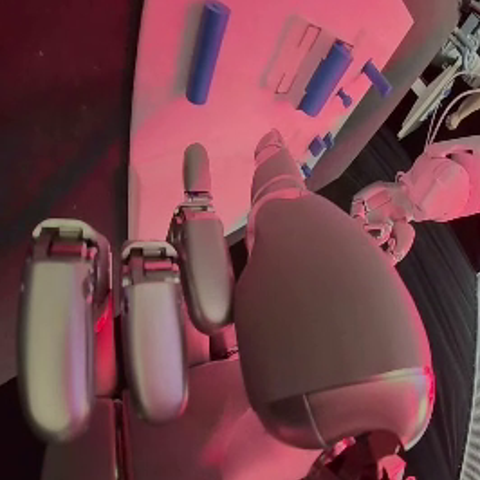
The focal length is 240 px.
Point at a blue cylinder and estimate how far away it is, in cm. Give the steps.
Pixel: (215, 17)
Opposite edges: (193, 103), (218, 2)
Span in the image = sqrt((218 - 193)^2 + (103 - 2)^2) = 104 px
Physical span: about 5.0 cm
Distance from the camera = focal length * physical span / span in the image = 240 * 5.0 / 104 = 11.5 cm
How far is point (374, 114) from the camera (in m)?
0.552
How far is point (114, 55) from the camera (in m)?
0.104
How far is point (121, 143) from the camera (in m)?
0.147
